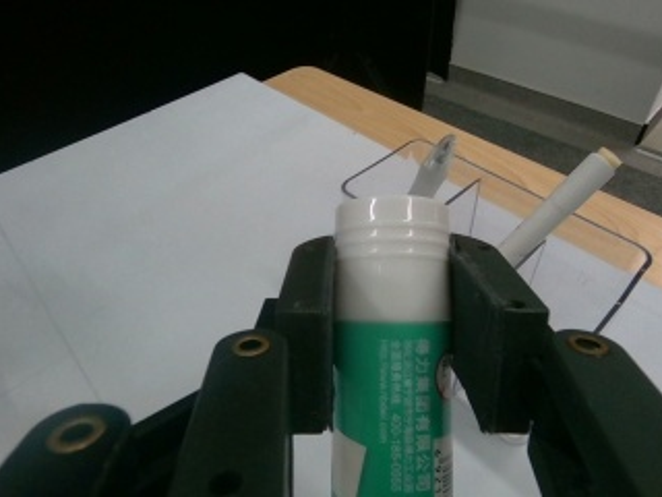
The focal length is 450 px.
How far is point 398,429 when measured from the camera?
0.073 metres

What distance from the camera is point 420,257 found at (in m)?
0.078

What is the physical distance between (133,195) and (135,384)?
188 mm

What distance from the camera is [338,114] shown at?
0.514m

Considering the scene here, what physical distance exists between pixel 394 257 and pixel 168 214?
0.335m

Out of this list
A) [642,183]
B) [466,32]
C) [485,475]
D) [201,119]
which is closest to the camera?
[485,475]

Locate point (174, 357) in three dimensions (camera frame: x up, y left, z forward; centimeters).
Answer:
(-6.7, 9.6, 28.2)

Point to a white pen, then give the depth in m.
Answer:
(557, 212), 0.205 m

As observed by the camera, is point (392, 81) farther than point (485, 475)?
Yes

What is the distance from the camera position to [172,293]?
0.319 m

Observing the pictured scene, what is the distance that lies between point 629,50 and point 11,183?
1.594 meters

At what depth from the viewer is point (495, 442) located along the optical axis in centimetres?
22.8

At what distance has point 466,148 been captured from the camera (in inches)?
17.51

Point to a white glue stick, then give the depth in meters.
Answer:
[392,353], 0.075 meters

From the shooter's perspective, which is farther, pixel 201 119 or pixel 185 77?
pixel 185 77

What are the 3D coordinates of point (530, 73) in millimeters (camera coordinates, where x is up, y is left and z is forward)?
(633, -722, 1586)

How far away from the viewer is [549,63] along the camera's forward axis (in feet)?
4.982

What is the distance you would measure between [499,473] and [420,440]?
7.03 inches

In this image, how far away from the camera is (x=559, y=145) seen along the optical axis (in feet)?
4.773

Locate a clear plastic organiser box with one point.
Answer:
[627, 272]
